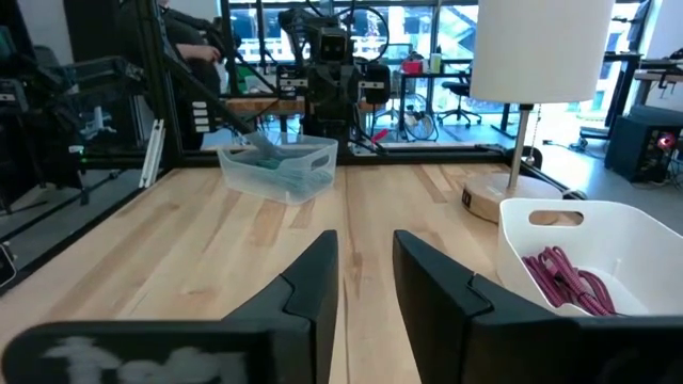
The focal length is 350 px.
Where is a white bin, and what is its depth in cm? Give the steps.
Position in the image: (290, 181)
Endpoints: (220, 160), (334, 174)
Size in the image = sqrt((334 - 220)^2 + (174 - 160)^2) = 115 px
True size: about 20.4 cm
Depth = focal length * true size / size in the image = 350 * 20.4 / 115 = 62.1 cm
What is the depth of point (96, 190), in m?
2.877
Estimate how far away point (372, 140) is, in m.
0.782
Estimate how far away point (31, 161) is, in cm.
268.6
